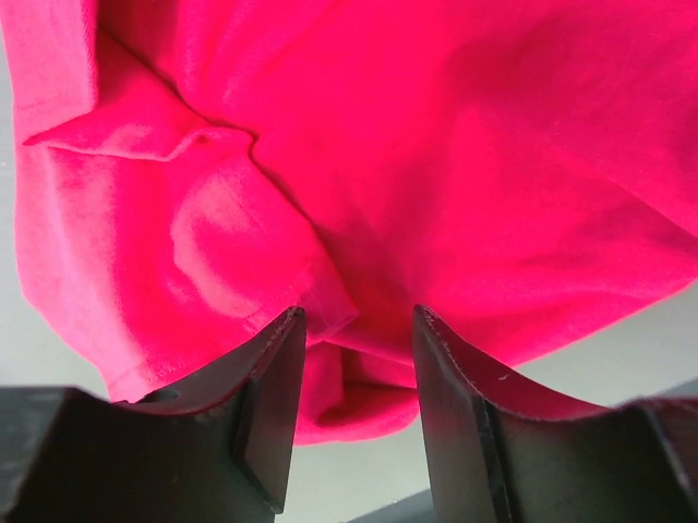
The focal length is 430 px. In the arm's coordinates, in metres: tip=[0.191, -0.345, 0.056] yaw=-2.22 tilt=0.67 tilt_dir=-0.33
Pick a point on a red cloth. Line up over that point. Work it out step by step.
Red cloth: pixel (352, 160)
Where the gripper would land: (367, 303)
Offset right in the image ~ -0.006 m
Offset up in the image ~ 0.053 m
Image right, in the arm's axes = (cos(yaw), sin(yaw)) = (cos(-2.22), sin(-2.22)) = (-0.605, -0.797)
Image up, in the arm's axes = (-sin(yaw), cos(yaw)) = (0.797, -0.605)
Move = offset right * image right + offset up * image up = -0.006 * (-0.605, -0.797) + 0.053 * (0.797, -0.605) = (0.046, -0.027) m
New position = tip + move = (0.191, -0.345) + (0.046, -0.027) = (0.237, -0.372) m
Length of the move = sqrt(0.046**2 + (-0.027)**2) = 0.053 m
Lined up already (within 0.02 m)? 0.053 >= 0.02, so no
